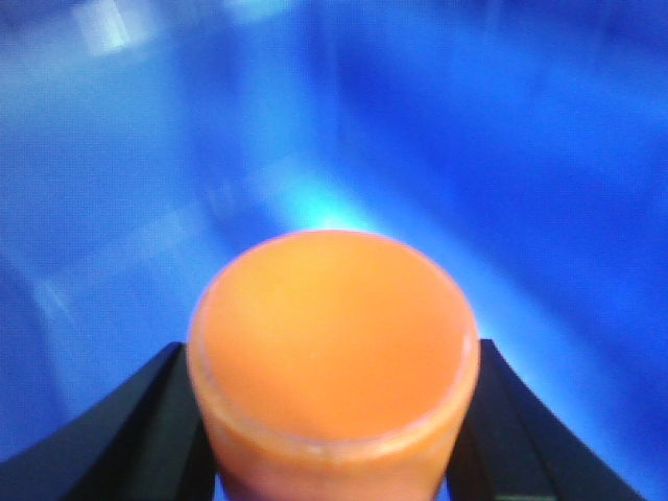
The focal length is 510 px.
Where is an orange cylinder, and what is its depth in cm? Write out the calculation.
Position in the image: (334, 334)
Edge pixels: (188, 365), (479, 365)
Apparent size = 479 − 188 = 291 px
Real size ≈ 4.5 cm
Distance = focal length × real size ÷ apparent size = 510 × 4.5 ÷ 291 = 7.9 cm
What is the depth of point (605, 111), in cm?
23.0
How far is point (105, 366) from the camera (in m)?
0.330
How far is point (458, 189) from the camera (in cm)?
36.7
